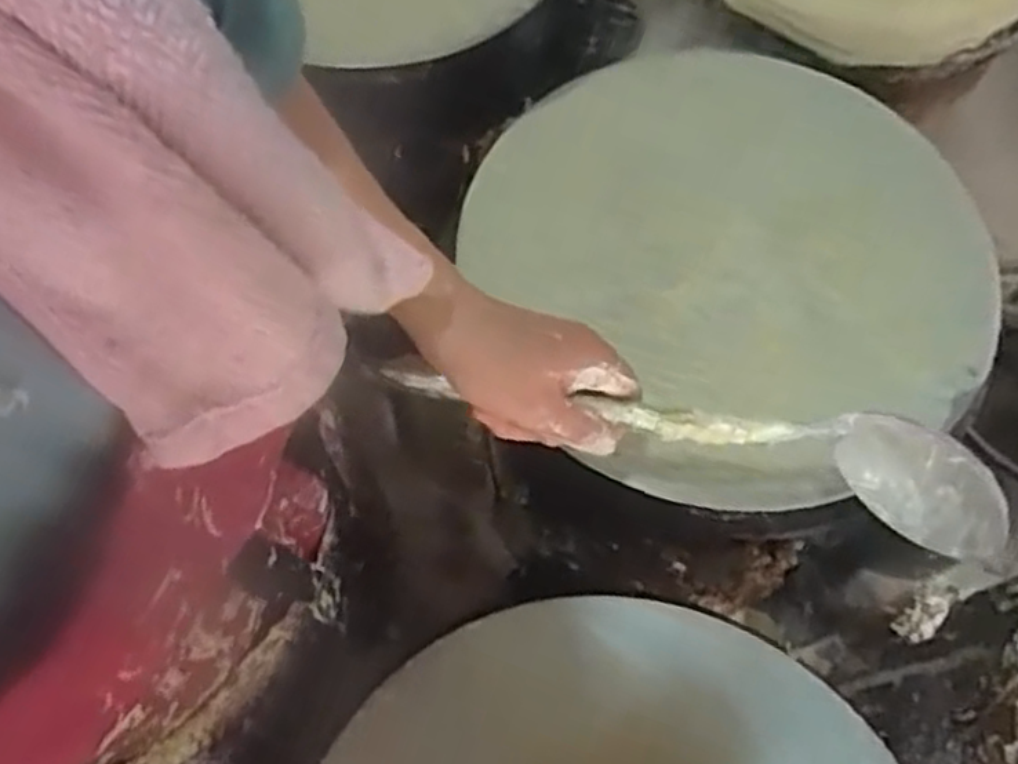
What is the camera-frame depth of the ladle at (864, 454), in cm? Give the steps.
Edges: (385, 361), (1002, 554)
True size across the view ~ 34.6 cm
Size in pixels = sqrt((1002 - 385)**2 + (554 - 361)**2) = 646 px
Focal length ~ 940 px
Depth = focal length * true size / size in pixels = 940 * 34.6 / 646 = 50.3 cm
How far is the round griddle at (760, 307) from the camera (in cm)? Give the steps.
Edges: (455, 262), (998, 262)
True size across the view ~ 40.6 cm
Size in pixels = 998 - 455 = 543 px
Depth = focal length * true size / size in pixels = 940 * 40.6 / 543 = 70.3 cm
